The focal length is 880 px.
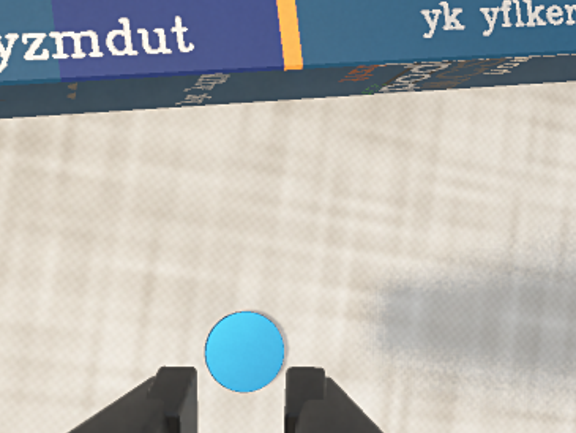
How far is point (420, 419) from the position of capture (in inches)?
9.79

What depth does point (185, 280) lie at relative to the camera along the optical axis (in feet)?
0.770

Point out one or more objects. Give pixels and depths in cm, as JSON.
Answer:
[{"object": "coin", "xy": [243, 351], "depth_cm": 23.5}]

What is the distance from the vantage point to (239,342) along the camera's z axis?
0.771 feet

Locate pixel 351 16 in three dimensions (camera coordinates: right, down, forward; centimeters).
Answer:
(1.5, -4.8, 21.3)

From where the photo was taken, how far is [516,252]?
10.28 inches

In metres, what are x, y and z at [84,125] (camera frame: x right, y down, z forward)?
(-0.053, -0.023, 0.231)

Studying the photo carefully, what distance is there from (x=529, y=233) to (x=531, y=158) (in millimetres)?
22

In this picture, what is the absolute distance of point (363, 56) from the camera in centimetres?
21.3

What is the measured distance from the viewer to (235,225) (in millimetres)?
240

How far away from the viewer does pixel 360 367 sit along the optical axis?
24.5 cm

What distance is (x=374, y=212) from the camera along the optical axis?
0.250m

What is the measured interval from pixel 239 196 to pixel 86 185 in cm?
4.0
